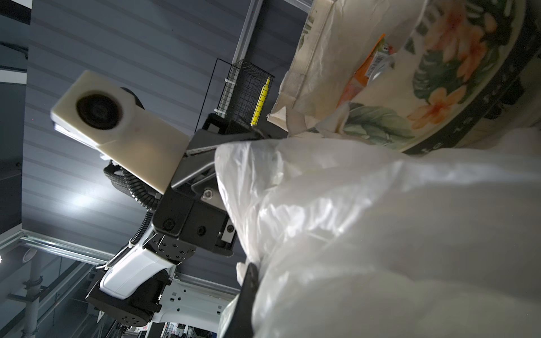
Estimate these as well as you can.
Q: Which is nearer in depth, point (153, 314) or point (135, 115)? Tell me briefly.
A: In the comparison between point (153, 314) and point (135, 115), the closer to the camera is point (135, 115).
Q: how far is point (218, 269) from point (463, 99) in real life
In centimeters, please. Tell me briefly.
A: A straight line from point (463, 99) to point (218, 269) would be 85.5 cm long.
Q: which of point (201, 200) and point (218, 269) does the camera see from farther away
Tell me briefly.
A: For point (201, 200) versus point (218, 269), the deeper object is point (218, 269).
